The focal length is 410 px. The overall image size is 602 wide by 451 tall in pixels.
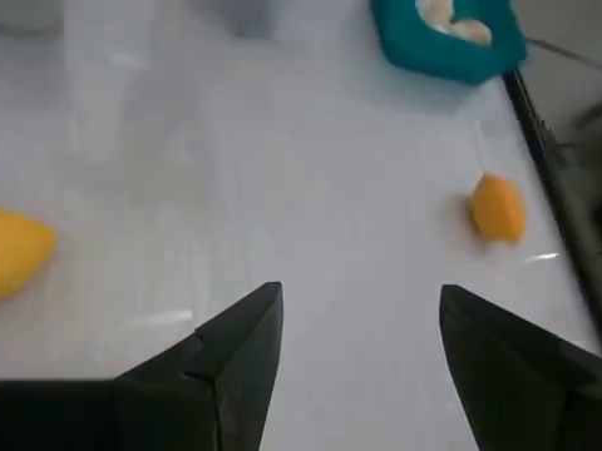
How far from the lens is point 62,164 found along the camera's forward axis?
272 mm

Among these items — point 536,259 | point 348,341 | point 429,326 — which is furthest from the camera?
point 536,259

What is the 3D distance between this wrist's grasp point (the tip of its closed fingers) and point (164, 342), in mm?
195

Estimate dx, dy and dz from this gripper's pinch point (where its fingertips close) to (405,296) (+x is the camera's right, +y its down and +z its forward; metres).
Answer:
(0.077, 0.045, 0.253)

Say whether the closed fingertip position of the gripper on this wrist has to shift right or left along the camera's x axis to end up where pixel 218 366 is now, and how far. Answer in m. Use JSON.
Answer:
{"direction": "left", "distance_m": 0.030}

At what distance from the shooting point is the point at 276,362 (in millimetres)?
96

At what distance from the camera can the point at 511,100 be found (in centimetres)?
55.6

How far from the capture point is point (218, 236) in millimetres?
303

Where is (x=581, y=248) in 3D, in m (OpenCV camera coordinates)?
(0.357, 0.030, 0.492)

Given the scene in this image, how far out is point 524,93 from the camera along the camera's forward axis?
549mm

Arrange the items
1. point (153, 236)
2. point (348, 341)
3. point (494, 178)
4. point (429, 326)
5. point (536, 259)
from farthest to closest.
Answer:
point (536, 259) > point (494, 178) > point (429, 326) > point (348, 341) > point (153, 236)

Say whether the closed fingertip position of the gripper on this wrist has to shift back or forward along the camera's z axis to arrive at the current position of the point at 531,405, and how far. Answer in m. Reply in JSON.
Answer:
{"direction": "back", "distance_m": 0.044}

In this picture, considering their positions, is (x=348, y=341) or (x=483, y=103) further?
(x=483, y=103)

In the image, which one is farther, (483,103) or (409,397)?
(483,103)

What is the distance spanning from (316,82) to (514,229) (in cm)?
24.6

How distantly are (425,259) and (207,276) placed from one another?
209mm

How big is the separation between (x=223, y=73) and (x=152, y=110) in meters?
0.075

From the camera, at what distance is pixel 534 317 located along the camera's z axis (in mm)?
431

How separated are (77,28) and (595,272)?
604 millimetres

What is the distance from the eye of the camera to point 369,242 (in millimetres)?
363

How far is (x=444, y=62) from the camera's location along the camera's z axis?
1.498 feet

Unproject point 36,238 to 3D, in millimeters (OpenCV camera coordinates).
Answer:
(-137, 7, 218)

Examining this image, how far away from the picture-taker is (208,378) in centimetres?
5.9

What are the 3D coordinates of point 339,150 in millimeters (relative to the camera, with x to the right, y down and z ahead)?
(37, -70, 382)

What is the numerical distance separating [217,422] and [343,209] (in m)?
0.309

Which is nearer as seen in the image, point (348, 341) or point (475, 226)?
point (348, 341)

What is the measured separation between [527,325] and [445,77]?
1.573 feet
